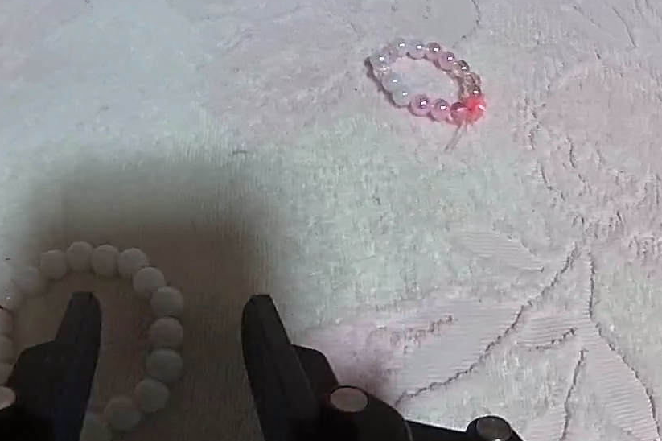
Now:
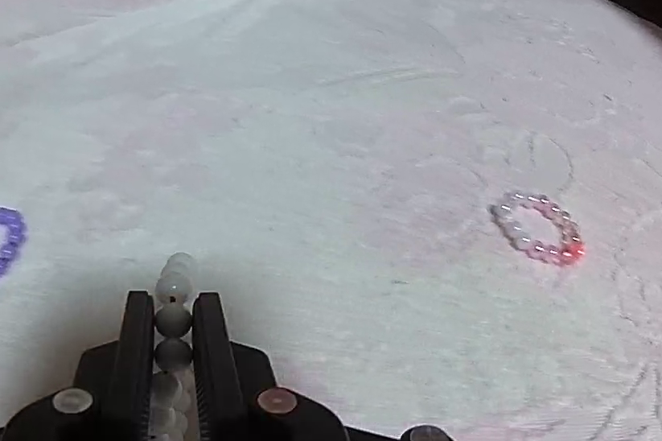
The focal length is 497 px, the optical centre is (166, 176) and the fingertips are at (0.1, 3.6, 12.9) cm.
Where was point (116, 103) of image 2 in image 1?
out of view
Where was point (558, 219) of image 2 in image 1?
[455, 70]
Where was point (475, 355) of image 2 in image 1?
[332, 234]
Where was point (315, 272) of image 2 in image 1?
[146, 149]
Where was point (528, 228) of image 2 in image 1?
[412, 81]
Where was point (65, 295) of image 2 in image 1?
out of view
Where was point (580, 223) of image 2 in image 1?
[484, 75]
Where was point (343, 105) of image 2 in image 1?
out of view
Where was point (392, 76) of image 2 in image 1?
out of view
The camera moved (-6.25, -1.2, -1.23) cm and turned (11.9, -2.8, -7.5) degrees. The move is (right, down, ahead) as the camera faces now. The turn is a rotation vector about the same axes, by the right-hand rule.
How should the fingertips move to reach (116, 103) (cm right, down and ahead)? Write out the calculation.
Same point in image 1: out of view, so can't triangulate
Estimated depth ≈ 34.6 cm
Right of the camera = (x - centre x) × depth / focal length = (116 - 166) × 34.6 / 497 = -3.5 cm
Down from the camera = (y - centre y) × depth / focal length = (103 - 176) × 34.6 / 497 = -5.1 cm
From the fingertips = (right, down, depth) - fingertips = (-3.5, -5.1, 34.6) - (0.1, 3.6, 12.9) = (-3.6, -8.7, 21.7) cm
Would the fingertips close on that exact spot? no
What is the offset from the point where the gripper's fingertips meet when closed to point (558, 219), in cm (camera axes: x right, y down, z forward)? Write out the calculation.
Same point in image 1: (455, 70)
Lens distortion: too large to triangulate
Estimated depth ≈ 18.9 cm
Right of the camera ≈ 19.5 cm
Down from the camera ≈ 2.1 cm
From the fingertips = (right, down, depth) - fingertips = (19.5, 2.1, 18.9) - (0.1, 3.6, 12.9) = (19.4, -1.5, 6.0) cm
Would the fingertips close on that exact spot? no
